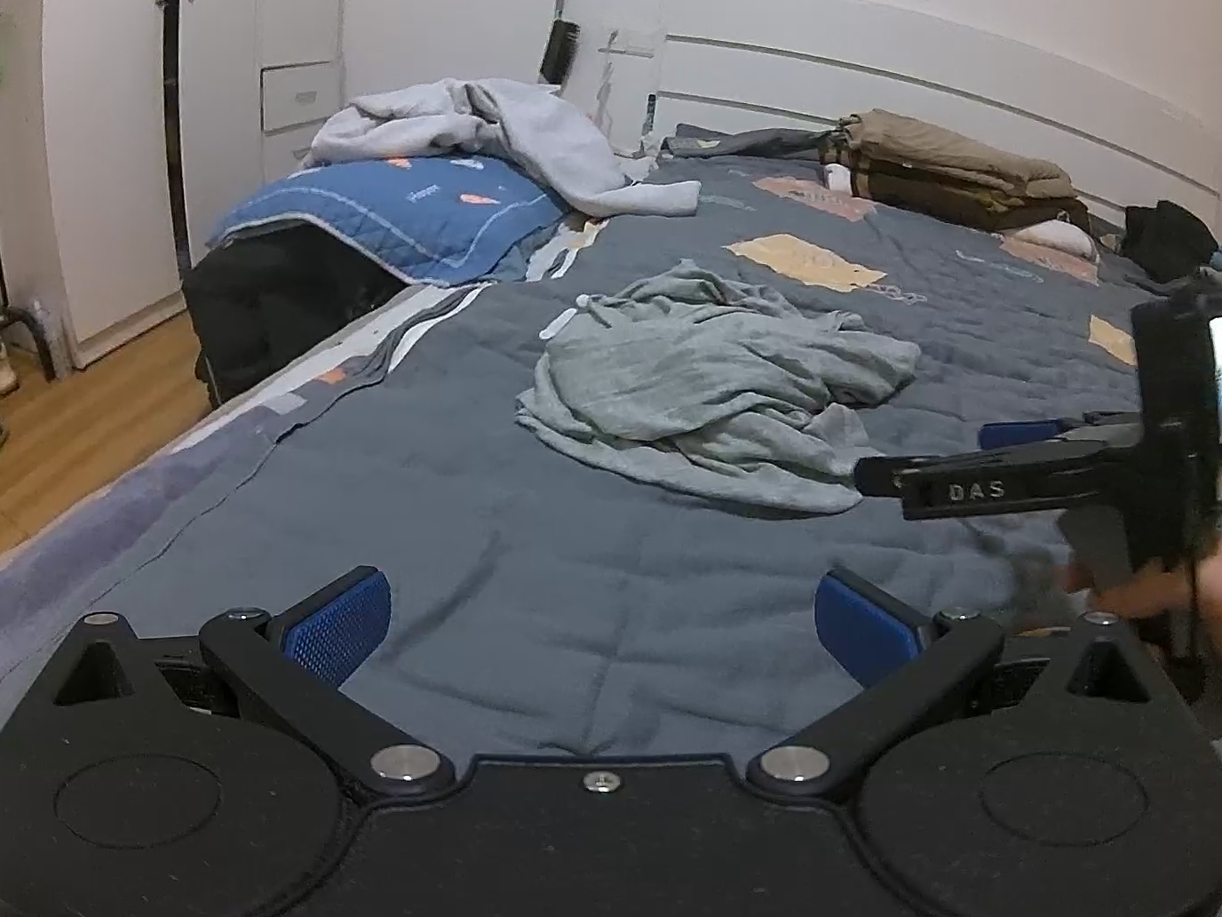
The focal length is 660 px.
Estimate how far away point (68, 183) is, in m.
1.11
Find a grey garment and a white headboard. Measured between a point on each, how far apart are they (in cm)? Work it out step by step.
Grey garment: at (695, 384), depth ≈ 40.0 cm
White headboard: at (749, 55), depth ≈ 156.4 cm
Difference across the image ≈ 99.3 cm
Depth difference = 156.4 - 40.0 = 116.4 cm
Straight-line distance = √(difference across the image² + depth difference²) = √(99.3² + 116.4²) = 153.0 cm
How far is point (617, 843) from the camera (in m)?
0.05
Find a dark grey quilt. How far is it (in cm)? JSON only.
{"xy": [572, 609], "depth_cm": 29.6}
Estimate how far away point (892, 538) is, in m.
0.36
